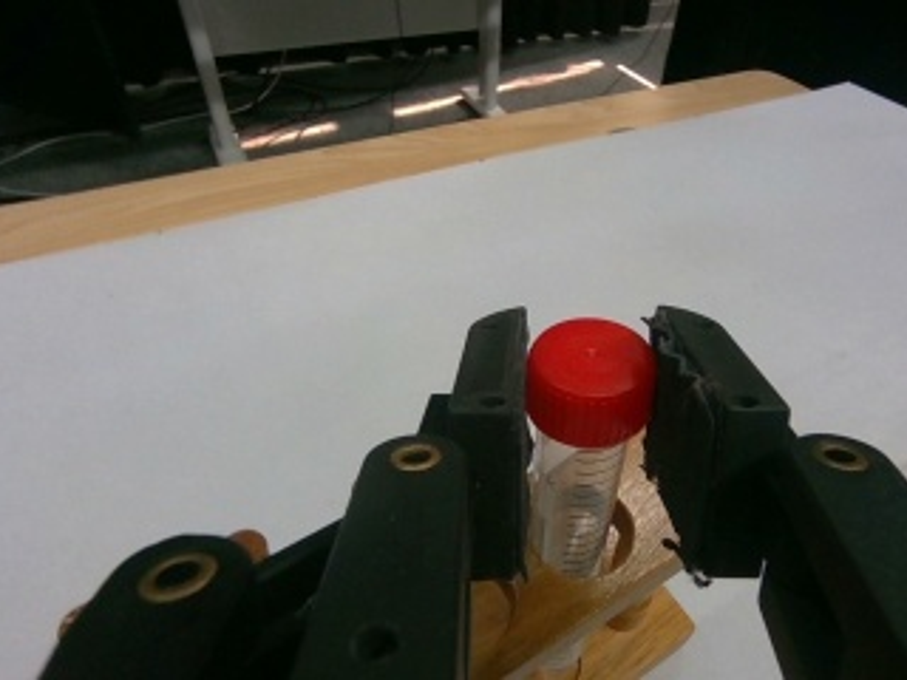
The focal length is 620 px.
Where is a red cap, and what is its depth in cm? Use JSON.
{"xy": [588, 395], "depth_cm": 8.5}
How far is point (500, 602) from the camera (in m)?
0.120
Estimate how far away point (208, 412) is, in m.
0.251
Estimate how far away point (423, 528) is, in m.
0.059
